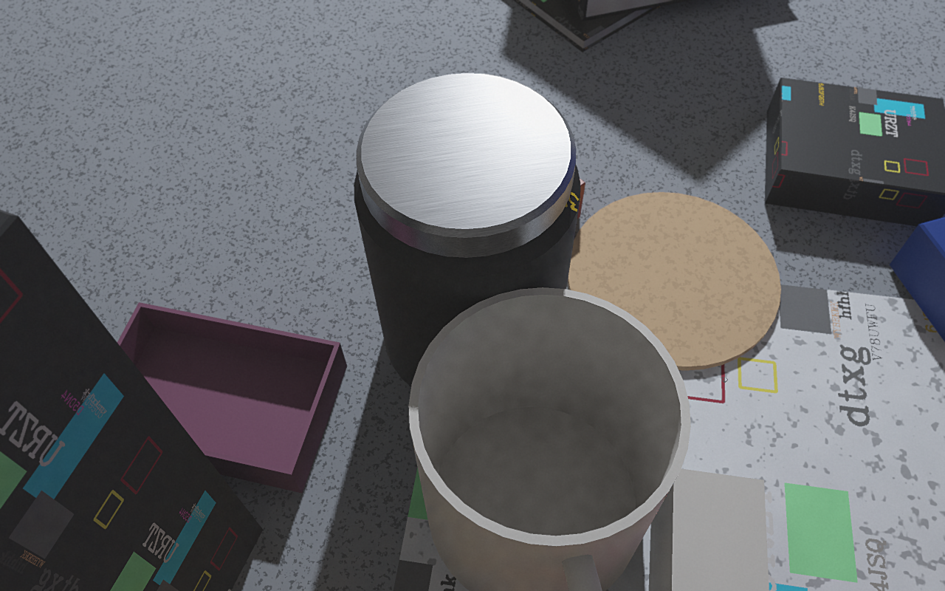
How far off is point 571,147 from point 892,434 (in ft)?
0.67

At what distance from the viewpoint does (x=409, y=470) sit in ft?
1.15

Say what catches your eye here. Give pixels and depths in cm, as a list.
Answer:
- box (856, 152): 41.2 cm
- jar (461, 202): 26.4 cm

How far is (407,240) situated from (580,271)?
15.2 cm

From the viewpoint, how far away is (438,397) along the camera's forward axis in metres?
0.30

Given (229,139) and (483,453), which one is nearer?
(483,453)

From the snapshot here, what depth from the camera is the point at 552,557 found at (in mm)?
246

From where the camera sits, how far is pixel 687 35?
1.652 ft

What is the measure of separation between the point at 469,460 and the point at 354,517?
5.4cm

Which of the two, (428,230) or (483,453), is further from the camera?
(483,453)

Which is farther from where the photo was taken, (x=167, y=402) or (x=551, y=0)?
(x=551, y=0)

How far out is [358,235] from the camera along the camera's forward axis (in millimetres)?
422

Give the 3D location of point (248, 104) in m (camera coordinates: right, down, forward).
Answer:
(-0.133, -0.113, 0.476)

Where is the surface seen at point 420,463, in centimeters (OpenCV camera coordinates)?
(-1.6, 5.3, 25.2)

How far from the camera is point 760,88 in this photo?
47.7 centimetres

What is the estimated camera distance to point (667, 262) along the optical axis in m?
0.40

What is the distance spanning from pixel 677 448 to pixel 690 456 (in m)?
0.11

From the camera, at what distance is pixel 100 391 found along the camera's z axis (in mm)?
203
